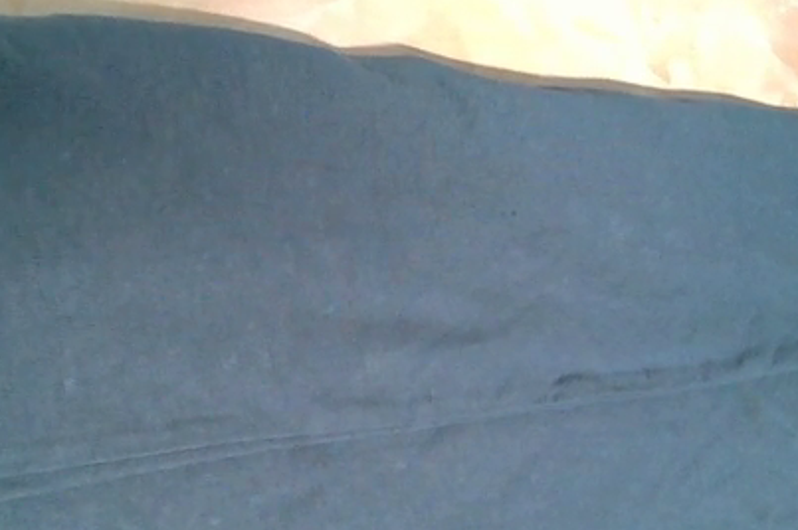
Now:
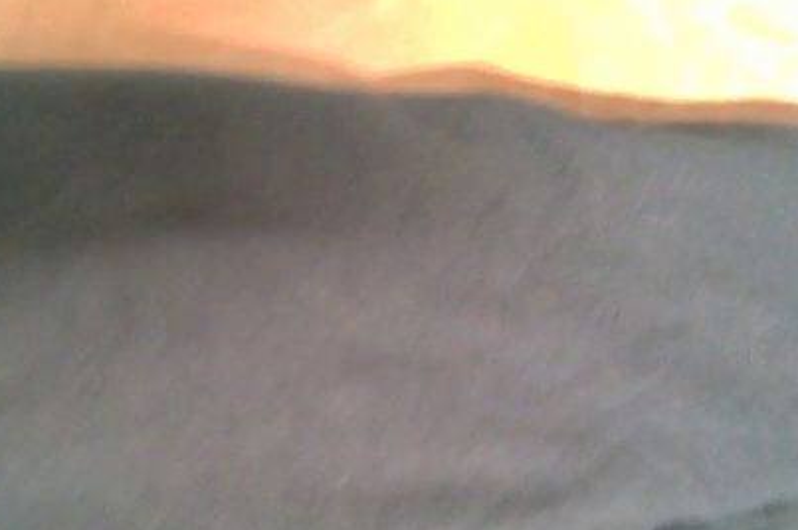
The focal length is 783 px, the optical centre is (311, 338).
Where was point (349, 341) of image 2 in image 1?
[330, 210]
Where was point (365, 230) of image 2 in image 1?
[337, 138]
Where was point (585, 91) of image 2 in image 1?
[475, 60]
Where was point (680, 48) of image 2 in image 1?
[537, 37]
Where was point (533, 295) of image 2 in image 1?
[453, 192]
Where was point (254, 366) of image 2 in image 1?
[269, 220]
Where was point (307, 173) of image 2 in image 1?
[298, 98]
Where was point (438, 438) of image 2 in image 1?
[395, 284]
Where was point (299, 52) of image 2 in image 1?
[290, 25]
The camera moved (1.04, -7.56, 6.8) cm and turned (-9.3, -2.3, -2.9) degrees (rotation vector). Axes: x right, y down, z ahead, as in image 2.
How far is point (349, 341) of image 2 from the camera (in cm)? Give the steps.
Match in image 1: (330, 210)
Lens distortion: small
Corrected for the turn = (330, 210) rotated by (9.3, 2.3, 2.9) degrees = (373, 76)
Parallax in y = 76 - 341 = -265 px
Pixels from centre = 76 - 338 = -262 px
Depth = (focal length · move down - pixels from centre · move ahead) / parallax = (783 · (-7.56) - (-262) · 6.8) / (-265) = (-5919.48 - (-1781.6)) / (-265) = -4137.88 / (-265) = 15.6 cm
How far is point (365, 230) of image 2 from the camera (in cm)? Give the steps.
Match in image 1: (337, 138)
Lens distortion: small
Corrected for the turn = (337, 138) rotated by (9.3, 2.3, 2.9) degrees = (385, -3)
Parallax in y = -3 - 230 = -233 px
Pixels from centre = -3 - 338 = -341 px
Depth = (focal length · move down - pixels from centre · move ahead) / parallax = (783 · (-7.56) - (-341) · 6.8) / (-233) = (-5919.48 - (-2318.8)) / (-233) = -3600.68 / (-233) = 15.5 cm
